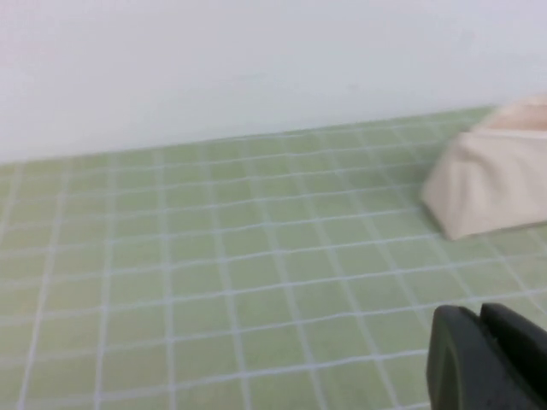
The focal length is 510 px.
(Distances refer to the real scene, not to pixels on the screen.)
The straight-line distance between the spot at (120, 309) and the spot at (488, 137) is 328 millimeters.
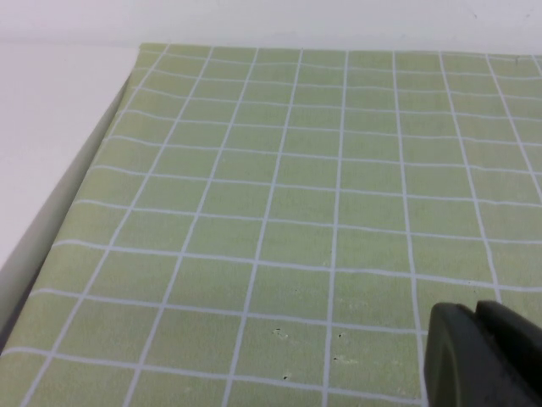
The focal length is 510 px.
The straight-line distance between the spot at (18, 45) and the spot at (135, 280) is 396 millimeters.
